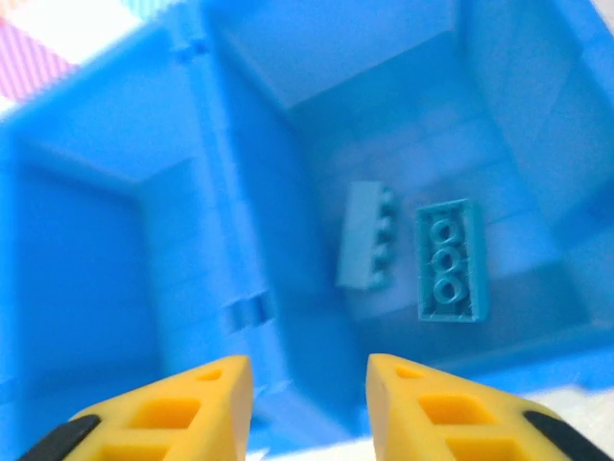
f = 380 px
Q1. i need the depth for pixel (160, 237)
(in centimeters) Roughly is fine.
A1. About 31 cm

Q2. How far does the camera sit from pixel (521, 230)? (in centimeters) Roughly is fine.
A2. About 22 cm

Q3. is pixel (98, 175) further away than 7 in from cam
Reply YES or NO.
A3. YES

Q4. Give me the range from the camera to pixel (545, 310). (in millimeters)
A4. About 206 mm

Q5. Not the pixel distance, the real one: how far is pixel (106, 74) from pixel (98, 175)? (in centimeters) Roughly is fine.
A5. About 10 cm

